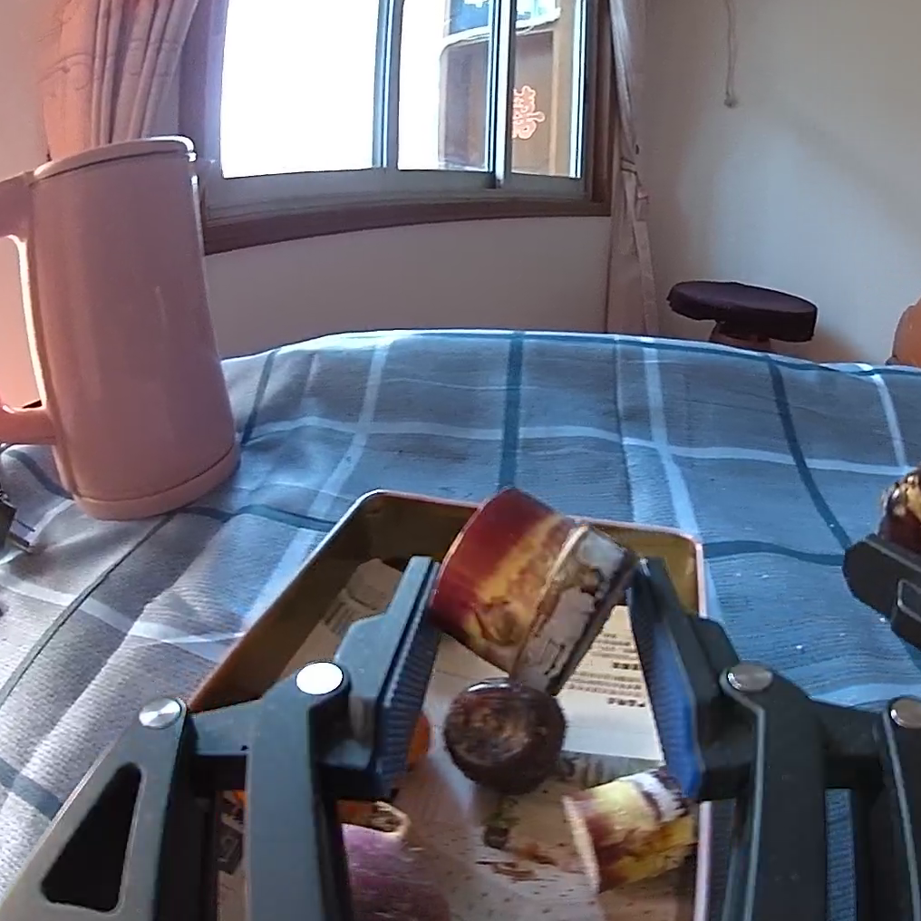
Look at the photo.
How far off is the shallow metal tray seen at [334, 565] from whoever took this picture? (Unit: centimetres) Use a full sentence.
The depth of the shallow metal tray seen at [334, 565] is 21.7 cm.

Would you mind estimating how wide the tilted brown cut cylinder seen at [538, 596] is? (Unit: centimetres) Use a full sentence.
A gripper closing on the tilted brown cut cylinder seen at [538, 596] needs an opening of about 3.1 cm.

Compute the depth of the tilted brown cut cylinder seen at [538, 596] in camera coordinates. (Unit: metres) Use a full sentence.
From the lens, the tilted brown cut cylinder seen at [538, 596] is about 0.093 m away.

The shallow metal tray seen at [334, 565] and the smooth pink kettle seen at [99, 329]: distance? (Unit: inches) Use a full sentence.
Between the shallow metal tray seen at [334, 565] and the smooth pink kettle seen at [99, 329], the distance is 8.3 in.

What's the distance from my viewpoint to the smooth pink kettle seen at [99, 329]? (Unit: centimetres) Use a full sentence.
The camera sees the smooth pink kettle seen at [99, 329] at a depth of 24.8 cm.

